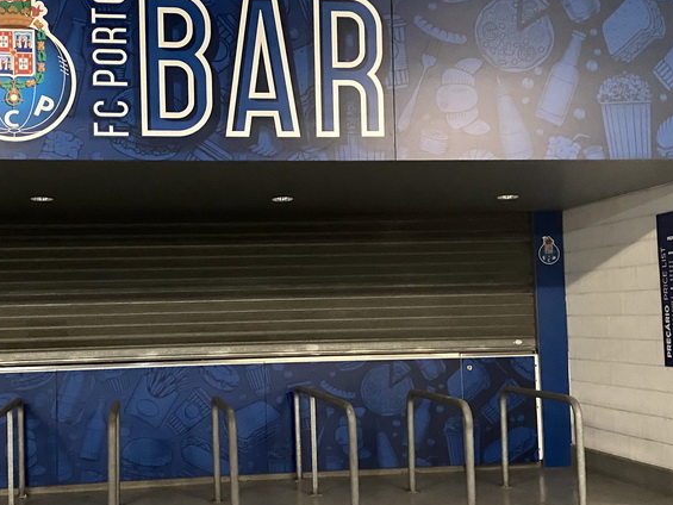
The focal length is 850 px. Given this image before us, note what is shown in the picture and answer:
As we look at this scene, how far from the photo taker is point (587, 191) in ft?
18.5

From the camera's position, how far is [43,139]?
3.96 metres

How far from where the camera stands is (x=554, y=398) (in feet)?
15.6

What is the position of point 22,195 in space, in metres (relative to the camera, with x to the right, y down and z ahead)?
(-1.84, -0.33, 4.85)

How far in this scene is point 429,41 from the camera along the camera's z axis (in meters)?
4.42

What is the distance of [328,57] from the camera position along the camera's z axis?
14.1 feet

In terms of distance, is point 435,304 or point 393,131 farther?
point 435,304

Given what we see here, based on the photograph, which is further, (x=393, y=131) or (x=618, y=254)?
(x=618, y=254)

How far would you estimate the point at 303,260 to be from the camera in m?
6.20

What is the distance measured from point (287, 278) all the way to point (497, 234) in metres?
1.62

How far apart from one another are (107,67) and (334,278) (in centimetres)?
267

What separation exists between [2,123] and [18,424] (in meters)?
2.37

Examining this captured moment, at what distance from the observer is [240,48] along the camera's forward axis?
4.19 metres

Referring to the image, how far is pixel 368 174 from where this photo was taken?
4.63 metres

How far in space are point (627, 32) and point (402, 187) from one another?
4.75 ft

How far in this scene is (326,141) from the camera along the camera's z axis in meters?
4.27

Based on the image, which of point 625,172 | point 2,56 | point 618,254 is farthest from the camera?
point 618,254

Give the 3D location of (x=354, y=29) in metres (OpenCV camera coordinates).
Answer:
(0.08, -1.12, 4.34)

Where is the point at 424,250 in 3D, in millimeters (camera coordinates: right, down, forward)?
(646, -12, 6408)

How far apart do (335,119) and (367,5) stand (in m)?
0.61

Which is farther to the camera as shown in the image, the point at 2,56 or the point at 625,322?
the point at 625,322

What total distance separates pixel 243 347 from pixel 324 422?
2.58ft

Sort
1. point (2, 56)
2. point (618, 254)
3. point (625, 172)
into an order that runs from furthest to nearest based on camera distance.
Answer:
1. point (618, 254)
2. point (625, 172)
3. point (2, 56)
